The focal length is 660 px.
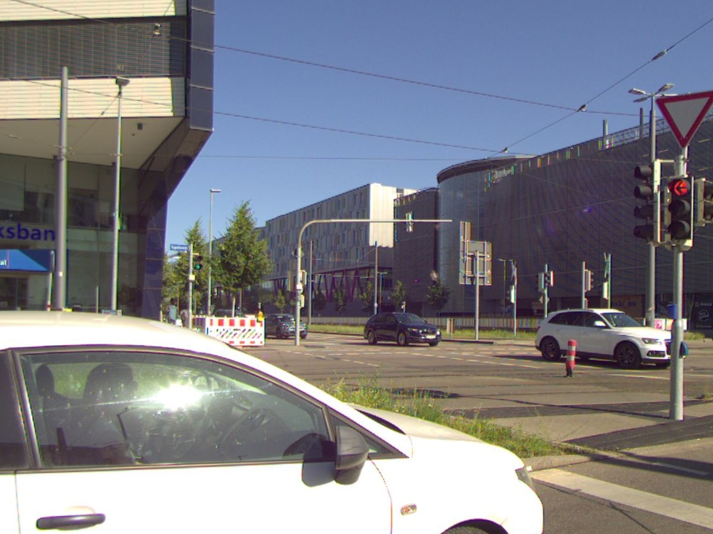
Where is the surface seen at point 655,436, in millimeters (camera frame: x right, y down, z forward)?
(3418, 1867, 7407)

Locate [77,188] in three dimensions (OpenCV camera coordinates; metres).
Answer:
(-15.52, -4.15, 36.94)

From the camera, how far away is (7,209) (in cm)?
3121

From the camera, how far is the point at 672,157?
30.0 feet

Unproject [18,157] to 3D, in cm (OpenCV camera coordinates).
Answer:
(-1618, -496, 3191)

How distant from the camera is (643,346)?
18385mm

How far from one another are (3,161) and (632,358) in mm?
28672

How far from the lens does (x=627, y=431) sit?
760cm

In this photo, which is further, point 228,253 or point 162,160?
point 228,253

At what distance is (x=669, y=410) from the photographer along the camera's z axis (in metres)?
8.94

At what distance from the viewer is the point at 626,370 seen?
15.3 m

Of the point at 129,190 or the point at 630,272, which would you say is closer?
the point at 129,190

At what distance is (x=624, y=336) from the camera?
18432mm

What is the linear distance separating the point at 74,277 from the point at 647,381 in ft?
106

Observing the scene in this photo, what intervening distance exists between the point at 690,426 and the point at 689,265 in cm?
6958

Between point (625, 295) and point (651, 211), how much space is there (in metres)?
73.9

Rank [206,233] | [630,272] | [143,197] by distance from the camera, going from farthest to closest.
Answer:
1. [630,272]
2. [206,233]
3. [143,197]

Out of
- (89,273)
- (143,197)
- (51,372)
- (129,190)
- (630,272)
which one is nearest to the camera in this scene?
(51,372)

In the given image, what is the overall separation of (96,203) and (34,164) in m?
3.21

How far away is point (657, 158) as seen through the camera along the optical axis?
30.2 feet

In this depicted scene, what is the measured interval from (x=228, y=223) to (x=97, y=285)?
8.55 m

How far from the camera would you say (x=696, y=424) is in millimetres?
8102

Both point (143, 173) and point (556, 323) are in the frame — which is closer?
point (556, 323)
